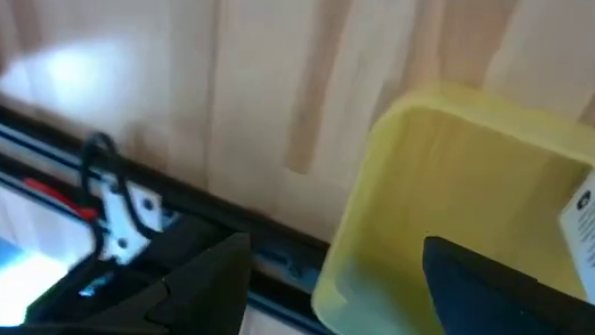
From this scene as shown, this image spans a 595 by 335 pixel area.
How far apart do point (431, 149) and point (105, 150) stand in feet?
0.728

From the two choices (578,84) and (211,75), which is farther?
(211,75)

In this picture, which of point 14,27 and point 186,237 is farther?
point 14,27

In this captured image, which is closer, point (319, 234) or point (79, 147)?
point (319, 234)

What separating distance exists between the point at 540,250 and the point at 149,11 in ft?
0.846

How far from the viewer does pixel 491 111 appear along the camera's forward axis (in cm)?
16.8

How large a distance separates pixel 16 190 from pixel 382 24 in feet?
1.029

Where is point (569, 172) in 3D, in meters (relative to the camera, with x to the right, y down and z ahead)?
(0.134, 0.003, 0.177)

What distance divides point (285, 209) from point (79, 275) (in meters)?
0.125

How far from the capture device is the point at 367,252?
236 millimetres

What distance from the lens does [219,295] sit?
0.255 ft

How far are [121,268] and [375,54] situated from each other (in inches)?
6.95

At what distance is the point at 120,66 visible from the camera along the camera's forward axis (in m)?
0.241

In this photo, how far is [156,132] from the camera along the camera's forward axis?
0.256 m

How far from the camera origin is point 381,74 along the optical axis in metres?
0.188

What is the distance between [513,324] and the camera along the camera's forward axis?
66mm

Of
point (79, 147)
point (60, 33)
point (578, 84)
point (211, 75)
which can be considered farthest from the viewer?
point (79, 147)

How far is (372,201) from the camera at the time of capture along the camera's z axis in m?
0.222

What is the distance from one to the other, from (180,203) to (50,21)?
14.2 cm

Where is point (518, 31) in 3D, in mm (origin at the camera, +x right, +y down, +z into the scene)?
(96, -59, 160)

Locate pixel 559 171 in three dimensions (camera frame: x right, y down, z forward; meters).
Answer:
(0.130, 0.002, 0.179)

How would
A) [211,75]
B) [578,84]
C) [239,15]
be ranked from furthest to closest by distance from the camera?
[211,75]
[239,15]
[578,84]

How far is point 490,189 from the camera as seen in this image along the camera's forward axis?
0.195 m
